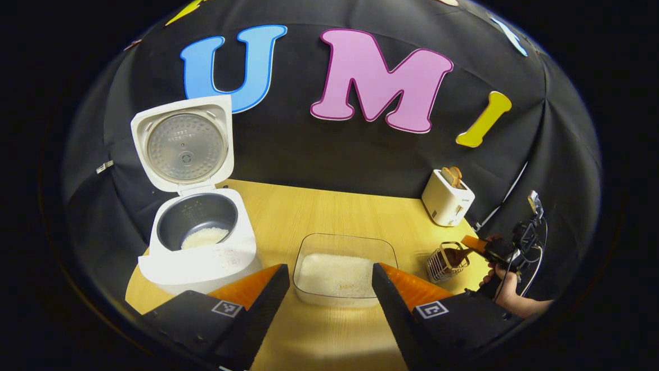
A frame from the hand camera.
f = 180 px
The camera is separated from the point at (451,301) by 2.3 inches.
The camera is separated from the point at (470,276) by 14.9 inches.
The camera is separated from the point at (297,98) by 16.6 inches.
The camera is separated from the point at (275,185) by 28.8 inches.
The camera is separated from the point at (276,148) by 21.7 inches.
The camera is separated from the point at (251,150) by 21.8 inches.
